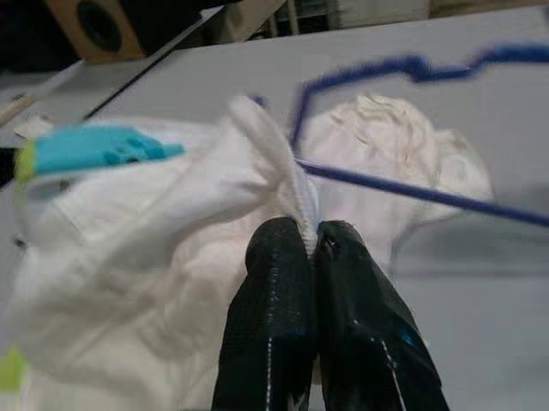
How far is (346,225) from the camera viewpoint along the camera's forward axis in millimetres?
86

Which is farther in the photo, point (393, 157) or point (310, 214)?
point (393, 157)

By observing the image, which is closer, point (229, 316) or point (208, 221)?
point (229, 316)

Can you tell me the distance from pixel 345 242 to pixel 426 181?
10.23 inches

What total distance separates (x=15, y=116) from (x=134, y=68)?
0.893 ft

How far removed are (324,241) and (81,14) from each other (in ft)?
3.12

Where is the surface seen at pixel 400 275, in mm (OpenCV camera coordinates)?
(94, 51, 264)

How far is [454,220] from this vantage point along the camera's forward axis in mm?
288

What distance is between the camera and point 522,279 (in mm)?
243

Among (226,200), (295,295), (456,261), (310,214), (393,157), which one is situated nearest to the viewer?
(295,295)

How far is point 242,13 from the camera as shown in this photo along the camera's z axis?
3.562ft

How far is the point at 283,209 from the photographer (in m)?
0.10

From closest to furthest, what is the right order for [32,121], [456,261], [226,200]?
[226,200]
[456,261]
[32,121]

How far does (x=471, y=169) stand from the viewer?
0.32m

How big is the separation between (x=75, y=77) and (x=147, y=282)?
891 mm

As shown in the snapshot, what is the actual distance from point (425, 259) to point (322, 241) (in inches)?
8.52

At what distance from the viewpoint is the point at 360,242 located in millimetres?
80

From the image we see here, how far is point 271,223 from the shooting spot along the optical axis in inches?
3.41

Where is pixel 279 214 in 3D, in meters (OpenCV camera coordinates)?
(0.000, 0.002, 0.098)

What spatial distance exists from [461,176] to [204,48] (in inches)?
26.23

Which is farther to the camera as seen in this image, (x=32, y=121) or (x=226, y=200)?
(x=32, y=121)

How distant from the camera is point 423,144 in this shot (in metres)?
0.35

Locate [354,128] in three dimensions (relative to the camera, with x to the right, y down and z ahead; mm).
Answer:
(84, -87, 377)
